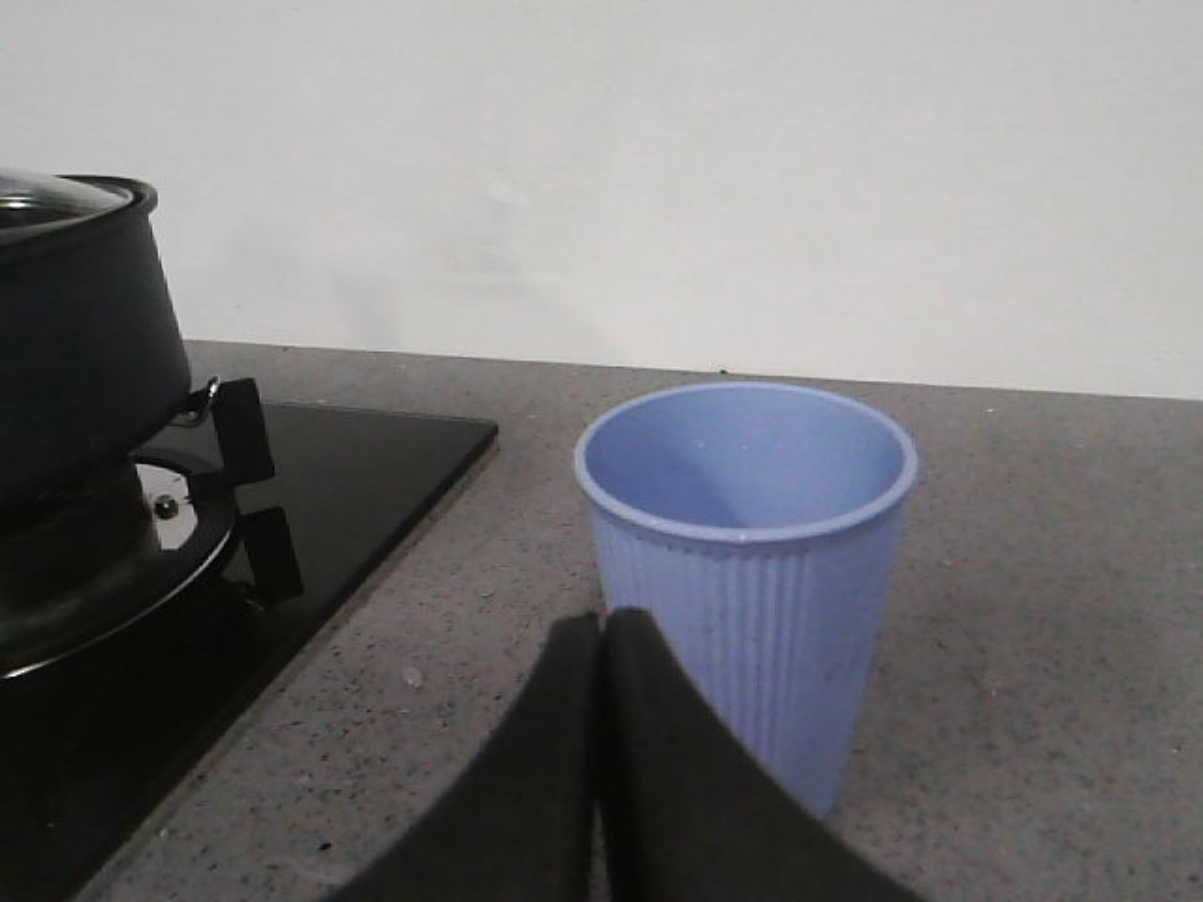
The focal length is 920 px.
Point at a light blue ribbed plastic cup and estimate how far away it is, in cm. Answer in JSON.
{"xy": [745, 498], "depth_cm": 26.9}
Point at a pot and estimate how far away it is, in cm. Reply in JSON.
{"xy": [94, 365], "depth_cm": 32.0}
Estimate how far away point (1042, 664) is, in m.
0.30
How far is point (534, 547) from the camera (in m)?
0.39
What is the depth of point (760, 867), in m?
0.06
